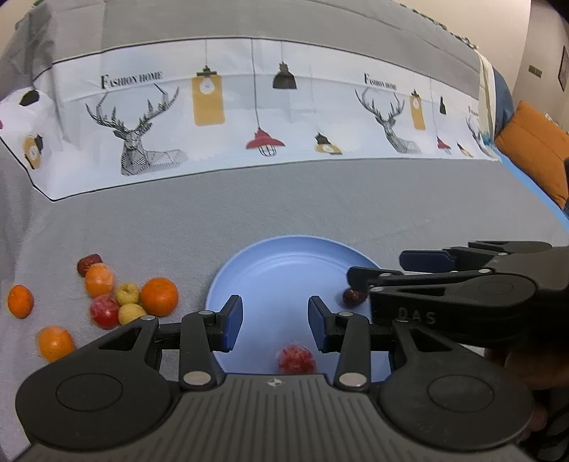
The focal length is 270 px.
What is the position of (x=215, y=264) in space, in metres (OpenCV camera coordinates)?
(-0.070, 0.029, 0.294)

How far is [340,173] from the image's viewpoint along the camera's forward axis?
478 millimetres

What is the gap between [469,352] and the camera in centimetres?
6.1

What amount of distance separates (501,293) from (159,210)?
0.377 m

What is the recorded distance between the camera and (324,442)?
41 millimetres

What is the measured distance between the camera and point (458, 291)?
10.1 cm

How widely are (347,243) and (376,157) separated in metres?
0.313

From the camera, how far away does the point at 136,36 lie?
35.1cm

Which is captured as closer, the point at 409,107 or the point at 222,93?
the point at 222,93

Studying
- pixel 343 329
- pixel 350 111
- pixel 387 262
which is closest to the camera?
pixel 343 329

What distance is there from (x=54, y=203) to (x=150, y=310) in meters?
0.290

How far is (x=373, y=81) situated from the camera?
58.9cm

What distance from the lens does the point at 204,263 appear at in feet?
0.963

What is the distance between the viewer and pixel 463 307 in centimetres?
8.8

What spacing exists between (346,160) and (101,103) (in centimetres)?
51.7

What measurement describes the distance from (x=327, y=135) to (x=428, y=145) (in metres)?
0.377

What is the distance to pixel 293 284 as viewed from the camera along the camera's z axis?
0.282 meters

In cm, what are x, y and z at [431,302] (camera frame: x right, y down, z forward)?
(6.9, 2.9, 10.2)

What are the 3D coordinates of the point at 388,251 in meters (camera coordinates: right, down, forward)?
(0.154, 0.018, 0.344)

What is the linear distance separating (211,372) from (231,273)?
20.3 centimetres

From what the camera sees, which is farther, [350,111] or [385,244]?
[350,111]

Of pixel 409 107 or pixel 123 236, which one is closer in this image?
pixel 123 236

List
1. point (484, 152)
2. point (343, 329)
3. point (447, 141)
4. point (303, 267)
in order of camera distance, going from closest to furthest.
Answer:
point (343, 329) → point (303, 267) → point (447, 141) → point (484, 152)
